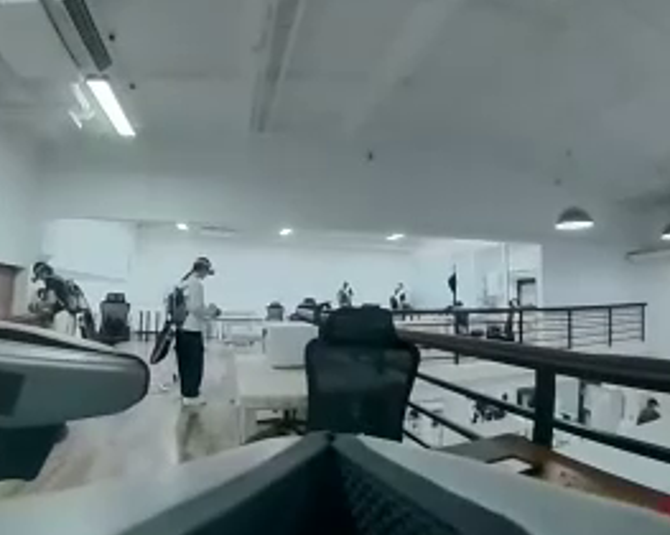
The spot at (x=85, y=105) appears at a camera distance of 2.89 m.
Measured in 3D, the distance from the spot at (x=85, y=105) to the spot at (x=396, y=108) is 3.18 m.
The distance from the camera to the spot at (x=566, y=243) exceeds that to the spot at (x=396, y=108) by 1.04 m.
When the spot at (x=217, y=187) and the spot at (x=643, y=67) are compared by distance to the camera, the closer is the spot at (x=643, y=67).
